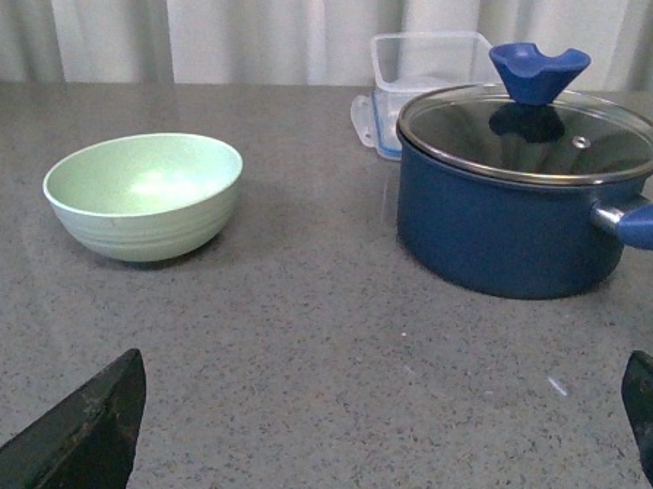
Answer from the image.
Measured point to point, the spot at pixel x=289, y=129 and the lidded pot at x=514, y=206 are 13.5 inches apart.
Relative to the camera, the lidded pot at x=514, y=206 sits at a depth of 13.0 inches.
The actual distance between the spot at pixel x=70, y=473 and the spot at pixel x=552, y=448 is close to 9.9 inches.
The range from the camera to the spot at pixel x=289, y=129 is 24.6 inches.
